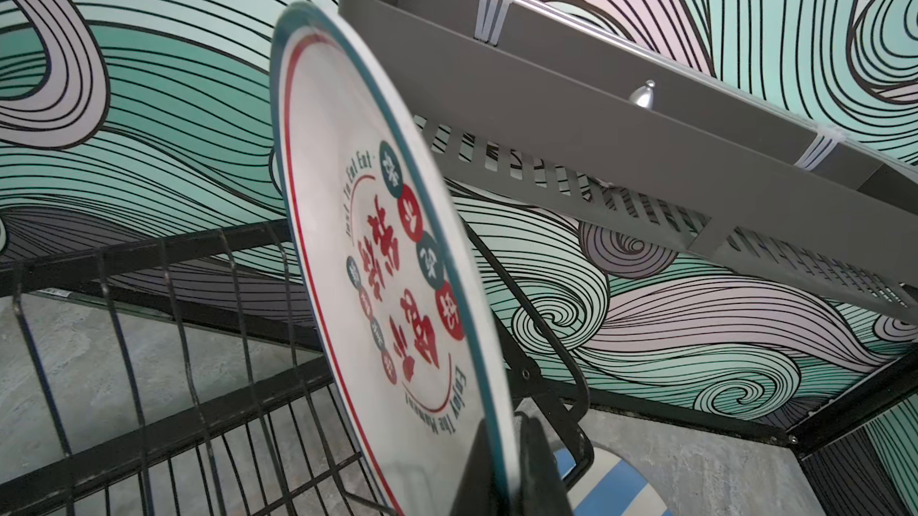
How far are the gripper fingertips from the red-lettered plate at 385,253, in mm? 74
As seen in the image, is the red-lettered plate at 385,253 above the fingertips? yes
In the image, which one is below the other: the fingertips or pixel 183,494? pixel 183,494
